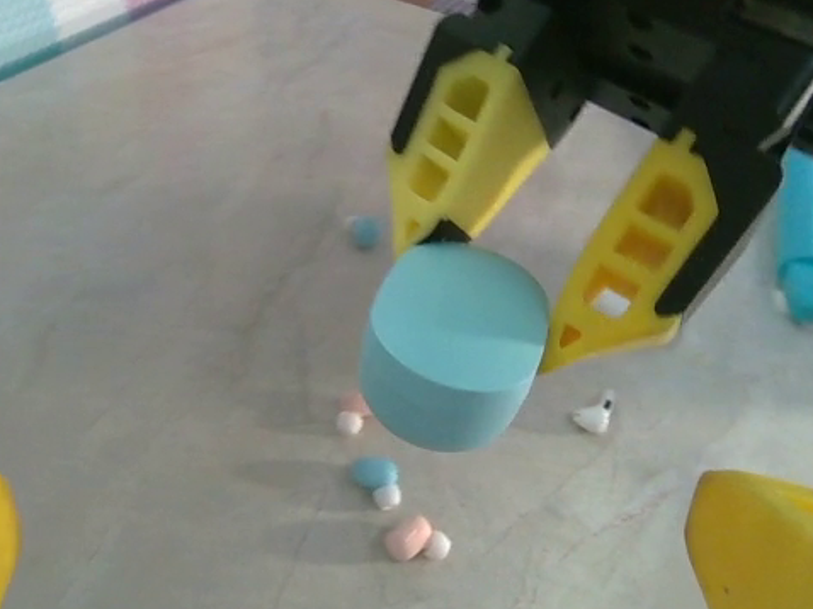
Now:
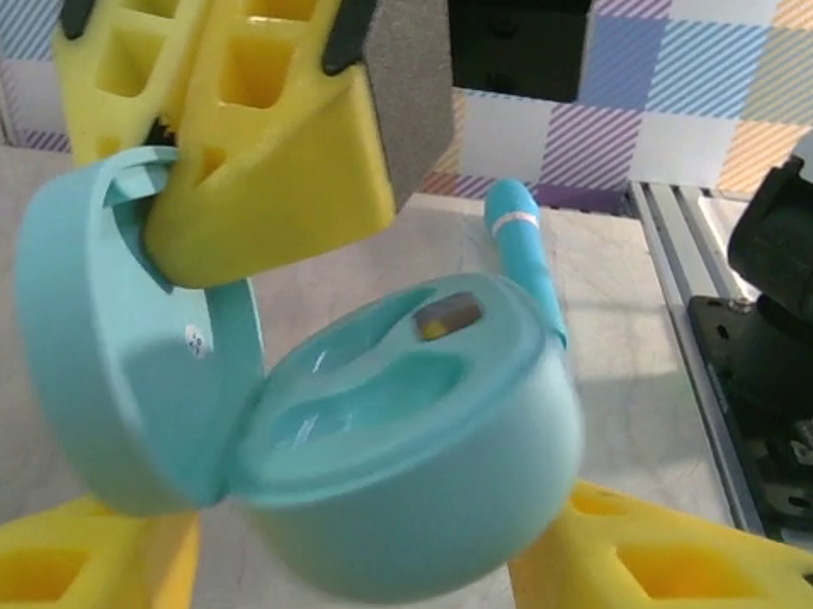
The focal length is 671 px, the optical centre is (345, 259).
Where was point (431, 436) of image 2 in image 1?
moved
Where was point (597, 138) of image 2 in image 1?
out of view
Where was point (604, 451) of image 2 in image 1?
out of view
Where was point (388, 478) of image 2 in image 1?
moved
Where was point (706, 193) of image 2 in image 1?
out of view
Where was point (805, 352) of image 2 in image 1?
out of view
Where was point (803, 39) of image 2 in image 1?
out of view
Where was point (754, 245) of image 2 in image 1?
out of view
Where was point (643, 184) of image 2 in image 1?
out of view
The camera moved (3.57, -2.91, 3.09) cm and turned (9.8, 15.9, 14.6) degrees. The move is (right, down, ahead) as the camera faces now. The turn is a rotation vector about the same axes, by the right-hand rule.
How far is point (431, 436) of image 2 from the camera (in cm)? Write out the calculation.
Same point in image 1: it moved, so can't triangulate
Estimated depth ≈ 5.6 cm
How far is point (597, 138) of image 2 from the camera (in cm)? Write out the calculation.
Same point in image 1: out of view, so can't triangulate
Estimated depth ≈ 67.8 cm
